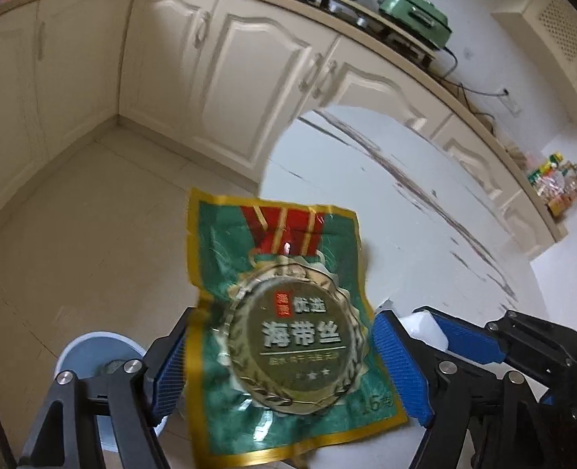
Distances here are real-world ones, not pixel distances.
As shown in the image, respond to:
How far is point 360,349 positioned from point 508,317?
0.106m

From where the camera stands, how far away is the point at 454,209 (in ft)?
0.920

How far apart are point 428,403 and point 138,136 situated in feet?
4.294

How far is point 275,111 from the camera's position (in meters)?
0.823

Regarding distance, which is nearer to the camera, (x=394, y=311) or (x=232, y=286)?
(x=232, y=286)

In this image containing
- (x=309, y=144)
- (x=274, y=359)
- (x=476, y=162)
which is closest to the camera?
(x=274, y=359)

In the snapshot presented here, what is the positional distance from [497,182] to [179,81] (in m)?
1.209

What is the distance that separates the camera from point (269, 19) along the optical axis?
1.947ft

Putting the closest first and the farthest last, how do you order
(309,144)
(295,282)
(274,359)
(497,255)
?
(274,359) → (295,282) → (309,144) → (497,255)

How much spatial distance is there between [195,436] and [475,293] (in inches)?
9.78

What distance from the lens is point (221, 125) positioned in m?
0.919

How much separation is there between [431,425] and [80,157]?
125.7cm

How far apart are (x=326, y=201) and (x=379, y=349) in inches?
3.89

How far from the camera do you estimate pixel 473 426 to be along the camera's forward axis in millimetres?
56

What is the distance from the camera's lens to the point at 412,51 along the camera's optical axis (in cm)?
76.0

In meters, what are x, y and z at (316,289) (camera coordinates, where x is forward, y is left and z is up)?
(0.126, -0.014, -0.026)

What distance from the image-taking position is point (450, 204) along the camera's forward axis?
0.927 ft

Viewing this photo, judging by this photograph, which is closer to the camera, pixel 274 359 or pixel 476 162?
pixel 274 359

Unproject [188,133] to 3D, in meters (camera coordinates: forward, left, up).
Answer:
(0.986, 0.410, 0.418)

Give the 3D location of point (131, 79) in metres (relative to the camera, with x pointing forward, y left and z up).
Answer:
(0.832, 0.658, 0.657)

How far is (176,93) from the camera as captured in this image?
0.854 meters

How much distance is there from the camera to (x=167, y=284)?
2.454ft
